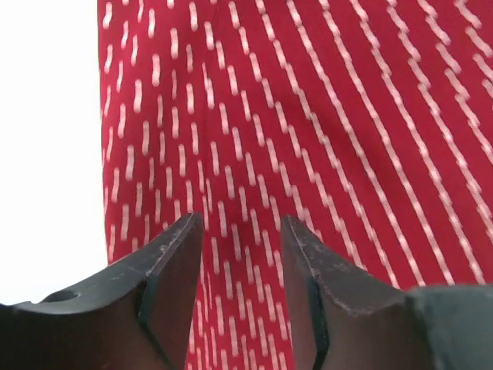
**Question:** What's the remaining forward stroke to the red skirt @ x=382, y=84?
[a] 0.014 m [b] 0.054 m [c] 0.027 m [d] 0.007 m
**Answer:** [b]

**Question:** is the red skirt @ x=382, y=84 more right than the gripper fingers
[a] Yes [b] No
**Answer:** [a]

